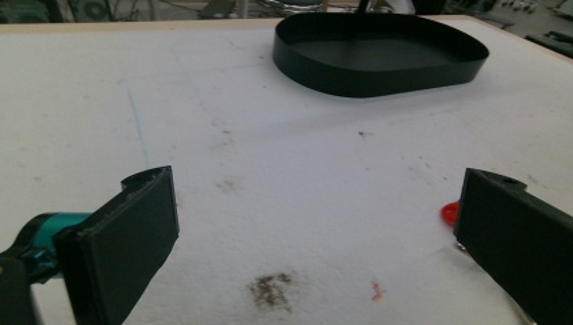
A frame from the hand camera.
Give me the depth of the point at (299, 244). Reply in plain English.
The photo places the point at (299, 244) at a depth of 168 millimeters.
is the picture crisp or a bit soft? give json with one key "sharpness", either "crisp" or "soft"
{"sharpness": "soft"}
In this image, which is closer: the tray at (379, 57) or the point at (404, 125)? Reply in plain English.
Of the tray at (379, 57) and the point at (404, 125), the camera is closer to the point at (404, 125).
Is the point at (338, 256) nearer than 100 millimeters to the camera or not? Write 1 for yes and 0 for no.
0
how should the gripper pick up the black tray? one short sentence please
pinch it by its raised rim and lift it slowly so it stays level.
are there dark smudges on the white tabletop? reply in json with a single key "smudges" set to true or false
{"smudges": true}
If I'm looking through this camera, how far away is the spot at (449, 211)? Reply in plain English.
The camera is separated from the spot at (449, 211) by 196 millimeters.
